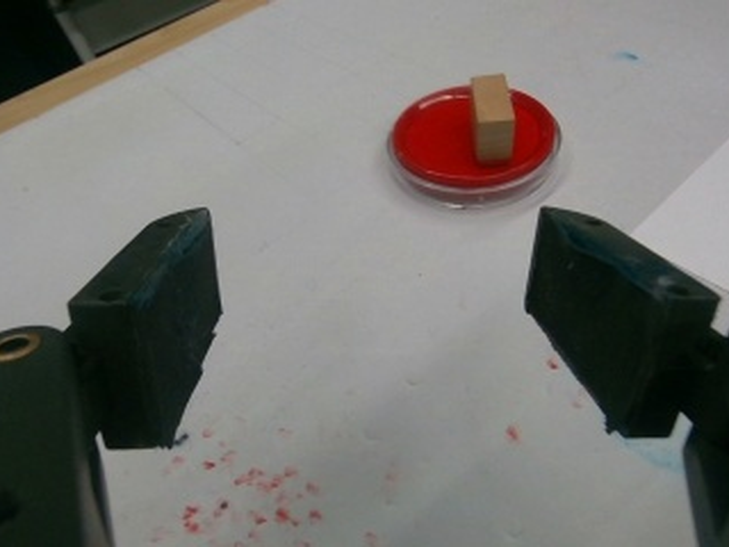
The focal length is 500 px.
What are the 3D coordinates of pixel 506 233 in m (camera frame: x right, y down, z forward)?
(0.061, -0.017, 0.213)

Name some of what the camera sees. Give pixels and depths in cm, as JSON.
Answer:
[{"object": "dish", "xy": [436, 142], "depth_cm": 23.8}, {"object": "block", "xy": [490, 115], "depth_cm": 20.4}]

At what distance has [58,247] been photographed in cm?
24.8

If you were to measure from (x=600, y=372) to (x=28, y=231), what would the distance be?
0.284 m

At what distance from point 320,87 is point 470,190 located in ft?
0.469

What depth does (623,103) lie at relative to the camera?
10.15 inches

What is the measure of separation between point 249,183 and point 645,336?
218 mm

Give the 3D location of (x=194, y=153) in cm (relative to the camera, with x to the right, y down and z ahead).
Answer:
(-9.8, -6.9, 28.3)

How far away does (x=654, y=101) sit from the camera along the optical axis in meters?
0.255

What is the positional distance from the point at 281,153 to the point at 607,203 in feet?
0.539

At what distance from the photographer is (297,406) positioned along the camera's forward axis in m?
0.175

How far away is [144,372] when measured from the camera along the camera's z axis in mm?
75

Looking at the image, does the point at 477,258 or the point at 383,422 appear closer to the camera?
the point at 383,422

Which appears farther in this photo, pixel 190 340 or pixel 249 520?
pixel 249 520

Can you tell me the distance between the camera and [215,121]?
30.1 centimetres

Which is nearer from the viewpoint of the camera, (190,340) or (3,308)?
(190,340)

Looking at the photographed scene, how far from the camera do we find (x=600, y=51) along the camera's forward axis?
29.1 cm

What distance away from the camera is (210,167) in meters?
0.273
